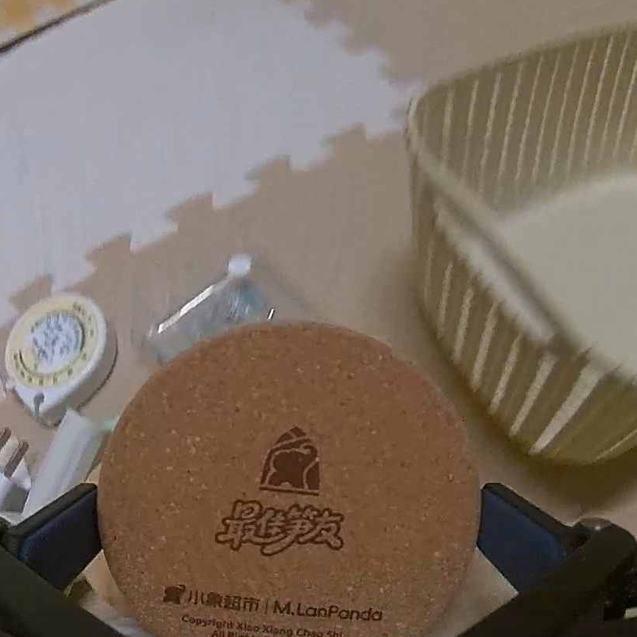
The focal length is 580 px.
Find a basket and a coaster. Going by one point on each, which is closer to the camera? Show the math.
Basket: at (619, 231), depth ≈ 25.6 cm
Coaster: at (290, 481), depth ≈ 13.5 cm
Compare the depths: 13.5 < 25.6
Closer: coaster
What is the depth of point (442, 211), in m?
0.171
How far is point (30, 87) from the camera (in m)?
0.377
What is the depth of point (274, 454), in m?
0.136
